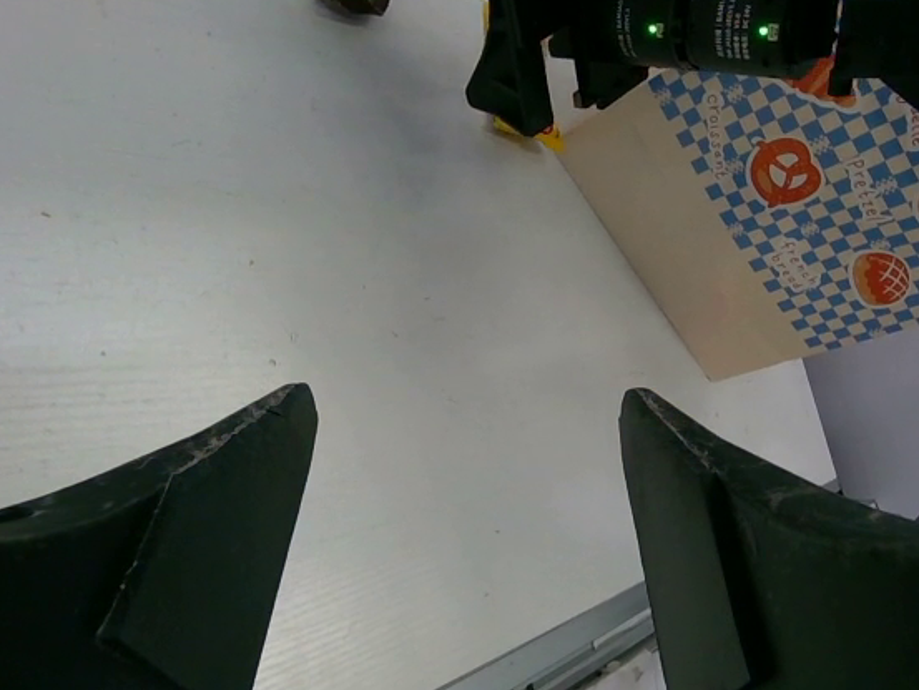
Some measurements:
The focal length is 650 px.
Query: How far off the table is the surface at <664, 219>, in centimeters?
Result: It's 5.9 cm up.
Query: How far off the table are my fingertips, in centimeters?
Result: The tips are 20.9 cm up.
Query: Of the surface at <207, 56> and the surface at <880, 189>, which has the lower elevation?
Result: It's the surface at <207, 56>.
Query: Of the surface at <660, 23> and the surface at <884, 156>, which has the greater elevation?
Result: The surface at <884, 156> is higher.
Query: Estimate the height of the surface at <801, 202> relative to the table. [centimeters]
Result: Its height is 16.0 cm.
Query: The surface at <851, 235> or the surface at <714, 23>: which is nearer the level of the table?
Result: It's the surface at <851, 235>.
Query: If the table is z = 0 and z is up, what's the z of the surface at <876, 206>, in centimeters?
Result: Its height is 20.1 cm.
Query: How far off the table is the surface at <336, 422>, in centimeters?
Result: Its height is 0.0 cm.
